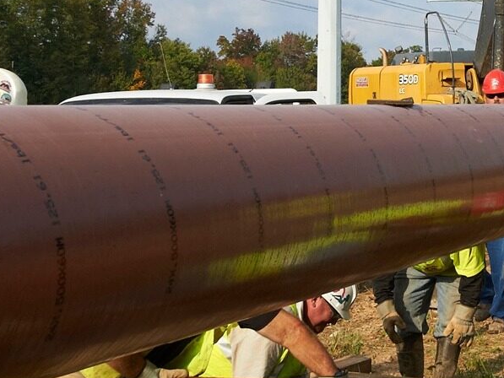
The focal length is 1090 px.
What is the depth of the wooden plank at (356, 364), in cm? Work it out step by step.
Endpoints: (335, 362), (372, 362)
True size: about 19.0 cm
Apparent size = 372 - 335 = 37 px
Distance from the camera = focal length * true size / apparent size = 1090 * 19.0 / 37 = 559.7 cm
